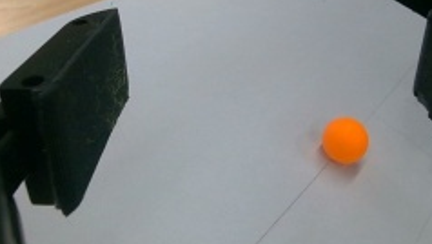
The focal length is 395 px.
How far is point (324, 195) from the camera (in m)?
0.328
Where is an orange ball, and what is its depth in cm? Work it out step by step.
Position in the image: (345, 140)
Edges: (340, 165), (350, 117)
Span in the image = √((350 − 340)² + (165 − 117)²) = 49 px
Actual span ≈ 4.2 cm
Depth = focal length × actual span / span in the image = 395 × 4.2 / 49 = 33.9 cm
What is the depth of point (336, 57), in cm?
46.9
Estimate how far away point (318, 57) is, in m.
0.461
